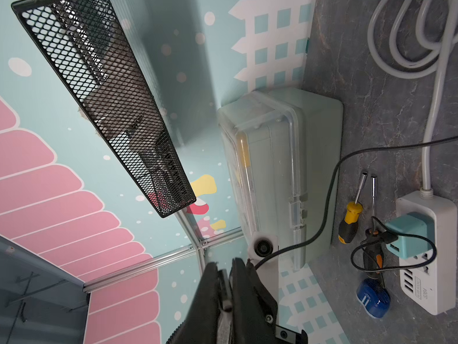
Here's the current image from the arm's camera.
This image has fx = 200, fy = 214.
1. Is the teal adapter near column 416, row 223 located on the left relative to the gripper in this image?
no
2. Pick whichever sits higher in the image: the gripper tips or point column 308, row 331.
the gripper tips
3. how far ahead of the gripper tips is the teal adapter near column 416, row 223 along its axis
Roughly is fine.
about 5 inches
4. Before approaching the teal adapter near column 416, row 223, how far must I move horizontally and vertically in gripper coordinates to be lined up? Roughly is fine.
9 inches right and 3 inches down
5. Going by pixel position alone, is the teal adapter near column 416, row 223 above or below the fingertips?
above
